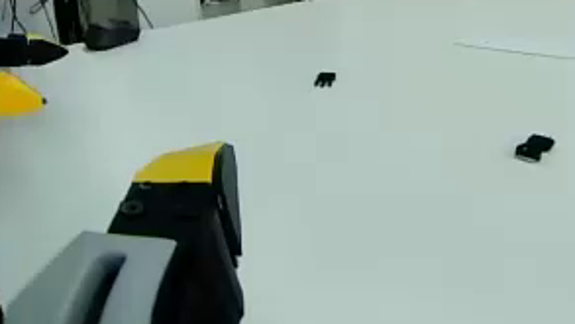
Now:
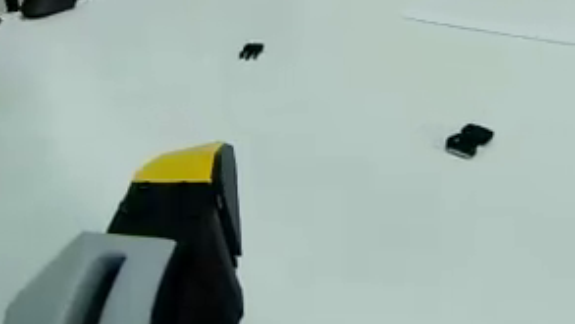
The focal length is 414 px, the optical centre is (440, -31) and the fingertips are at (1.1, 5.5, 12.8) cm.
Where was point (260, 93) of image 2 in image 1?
[333, 117]
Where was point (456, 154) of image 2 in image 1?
[524, 160]
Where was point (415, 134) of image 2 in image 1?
[481, 150]
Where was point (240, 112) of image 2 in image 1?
[314, 135]
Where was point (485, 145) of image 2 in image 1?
[548, 151]
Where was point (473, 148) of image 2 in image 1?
[539, 154]
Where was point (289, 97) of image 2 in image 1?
[361, 119]
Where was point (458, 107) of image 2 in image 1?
[518, 120]
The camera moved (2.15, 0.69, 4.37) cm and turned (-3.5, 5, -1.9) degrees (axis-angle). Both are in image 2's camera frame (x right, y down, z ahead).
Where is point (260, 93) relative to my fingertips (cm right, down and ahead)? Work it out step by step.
Same point in image 1: (333, 117)
Lens distortion: too large to triangulate
Estimated depth ~ 31.8 cm
Right of the camera ~ -15.5 cm
Down from the camera ~ 10.6 cm
From the fingertips = (right, down, depth) - fingertips = (-15.5, 10.6, 31.8) - (1.1, 5.5, 12.8) = (-16.6, 5.1, 19.0) cm
Between the fingers? no
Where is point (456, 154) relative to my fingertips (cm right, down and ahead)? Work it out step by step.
Same point in image 1: (524, 160)
Lens distortion: too large to triangulate
Estimated depth ~ 25.3 cm
Right of the camera ~ 1.0 cm
Down from the camera ~ 12.1 cm
From the fingertips = (right, down, depth) - fingertips = (1.0, 12.1, 25.3) - (1.1, 5.5, 12.8) = (-0.1, 6.6, 12.5) cm
Between the fingers? no
